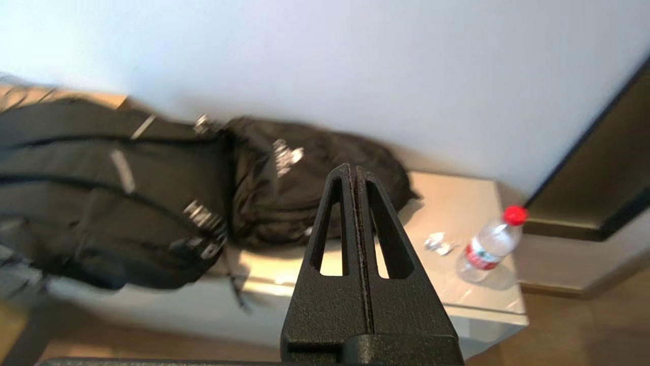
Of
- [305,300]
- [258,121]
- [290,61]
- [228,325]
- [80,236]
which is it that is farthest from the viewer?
[228,325]

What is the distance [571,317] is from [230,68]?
4.648 ft

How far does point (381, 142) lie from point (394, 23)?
0.274m

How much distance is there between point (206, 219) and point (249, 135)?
0.238 m

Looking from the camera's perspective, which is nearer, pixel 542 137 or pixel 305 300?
pixel 305 300

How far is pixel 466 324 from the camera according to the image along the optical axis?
624mm

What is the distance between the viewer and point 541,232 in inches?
37.85

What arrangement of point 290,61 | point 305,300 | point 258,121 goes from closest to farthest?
point 305,300
point 290,61
point 258,121

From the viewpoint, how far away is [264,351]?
1054mm

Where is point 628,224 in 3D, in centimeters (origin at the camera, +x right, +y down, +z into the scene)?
(82.7, 9.8, 89.0)

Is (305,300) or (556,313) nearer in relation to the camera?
(305,300)

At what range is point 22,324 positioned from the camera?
3.355 feet

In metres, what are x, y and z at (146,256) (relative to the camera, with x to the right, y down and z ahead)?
(-0.272, 0.104, 0.502)

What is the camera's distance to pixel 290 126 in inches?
28.77

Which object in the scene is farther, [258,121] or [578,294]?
[578,294]

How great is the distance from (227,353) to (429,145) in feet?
2.890

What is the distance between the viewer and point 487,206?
76.8cm

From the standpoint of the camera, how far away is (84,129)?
0.547 meters

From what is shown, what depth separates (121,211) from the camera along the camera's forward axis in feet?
1.655

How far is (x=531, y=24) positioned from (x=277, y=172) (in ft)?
1.670

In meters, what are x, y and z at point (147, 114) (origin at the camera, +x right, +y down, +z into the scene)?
(-0.336, -0.141, 0.622)

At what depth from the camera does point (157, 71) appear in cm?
70.1

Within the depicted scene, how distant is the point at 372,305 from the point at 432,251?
25.77 inches
